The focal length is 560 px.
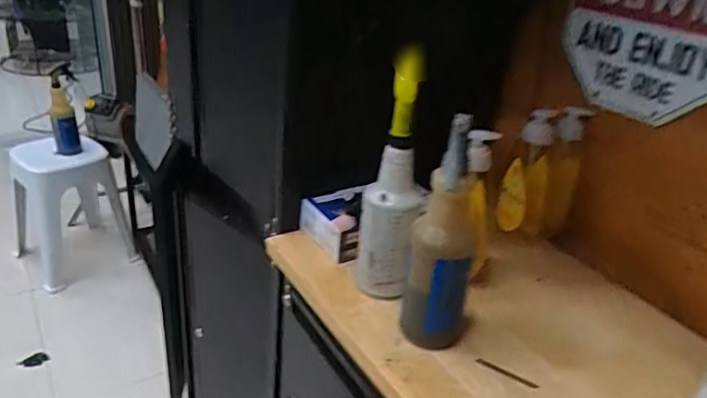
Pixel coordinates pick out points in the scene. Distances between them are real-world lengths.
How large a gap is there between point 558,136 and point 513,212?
0.15 meters

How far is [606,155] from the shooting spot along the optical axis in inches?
37.51

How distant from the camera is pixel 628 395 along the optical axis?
685 mm

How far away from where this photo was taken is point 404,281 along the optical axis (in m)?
0.80

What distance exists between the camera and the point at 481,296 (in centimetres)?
85.8

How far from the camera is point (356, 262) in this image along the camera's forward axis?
884mm

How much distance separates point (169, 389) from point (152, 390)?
0.06 m

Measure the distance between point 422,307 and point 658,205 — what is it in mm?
450

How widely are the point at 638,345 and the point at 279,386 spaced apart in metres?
0.67

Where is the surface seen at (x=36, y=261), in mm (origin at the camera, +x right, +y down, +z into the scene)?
(-1439, 284, 2562)

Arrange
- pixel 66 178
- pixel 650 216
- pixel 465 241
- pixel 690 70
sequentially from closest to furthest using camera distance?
1. pixel 465 241
2. pixel 690 70
3. pixel 650 216
4. pixel 66 178

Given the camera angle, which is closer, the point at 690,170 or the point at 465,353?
the point at 465,353

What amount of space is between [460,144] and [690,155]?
45.4 cm

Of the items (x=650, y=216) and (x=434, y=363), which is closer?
(x=434, y=363)

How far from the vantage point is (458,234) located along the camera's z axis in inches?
26.78

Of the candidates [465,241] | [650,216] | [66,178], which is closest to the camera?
[465,241]

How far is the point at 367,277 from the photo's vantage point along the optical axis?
2.735 feet

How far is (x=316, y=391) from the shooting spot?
3.456ft

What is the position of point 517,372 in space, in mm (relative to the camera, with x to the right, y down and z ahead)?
(208, 220, 716)

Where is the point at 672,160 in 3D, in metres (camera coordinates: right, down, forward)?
(0.495, -0.060, 0.877)

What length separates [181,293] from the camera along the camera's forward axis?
1.53 meters

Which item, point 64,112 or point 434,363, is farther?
point 64,112

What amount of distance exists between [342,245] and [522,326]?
0.30 metres
